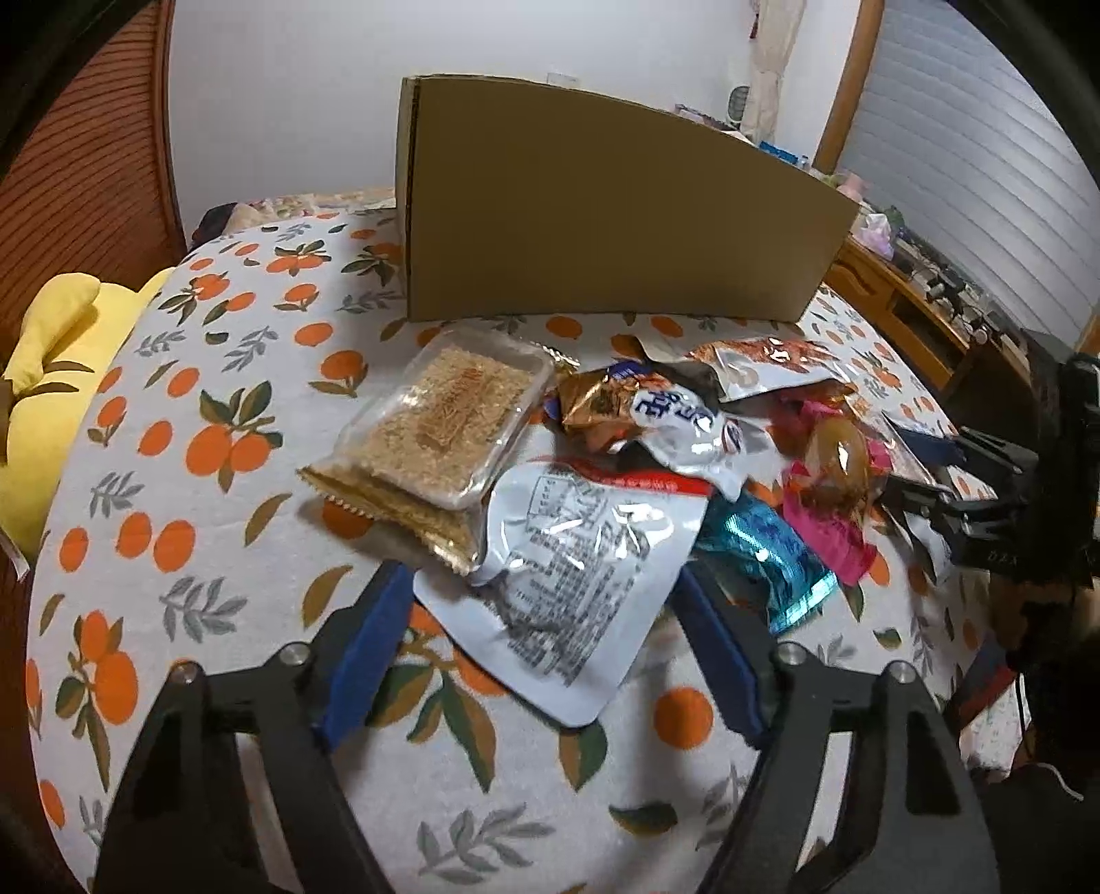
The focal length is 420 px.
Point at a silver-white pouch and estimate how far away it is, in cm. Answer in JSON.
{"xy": [578, 571], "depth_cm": 11.6}
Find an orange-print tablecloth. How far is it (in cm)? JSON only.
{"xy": [207, 482], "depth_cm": 12.3}
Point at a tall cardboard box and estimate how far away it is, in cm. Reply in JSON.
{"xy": [606, 207], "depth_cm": 17.7}
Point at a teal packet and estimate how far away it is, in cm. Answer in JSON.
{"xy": [764, 558], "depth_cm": 13.0}
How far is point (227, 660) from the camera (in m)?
0.09
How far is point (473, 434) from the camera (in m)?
0.14
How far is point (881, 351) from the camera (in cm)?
32.9
